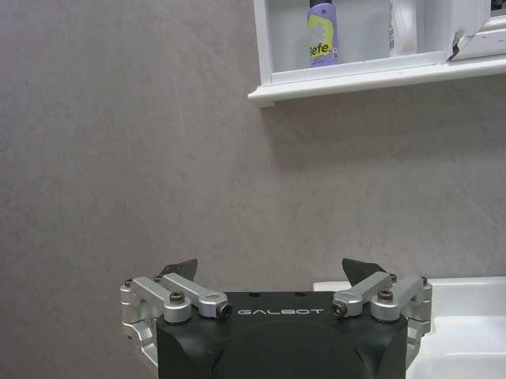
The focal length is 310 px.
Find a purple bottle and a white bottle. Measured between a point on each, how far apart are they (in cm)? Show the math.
Purple bottle: pixel (323, 31), depth ≈ 47.6 cm
White bottle: pixel (403, 24), depth ≈ 46.4 cm
Gap across the image ≈ 11.8 cm
Depth gap = 47.6 - 46.4 = 1.2 cm
Total distance = √(gap across the image² + depth gap²) = √(11.8² + 1.2²) = 11.9 cm
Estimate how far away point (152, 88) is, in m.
0.628
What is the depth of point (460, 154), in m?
0.562
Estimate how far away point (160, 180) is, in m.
0.662
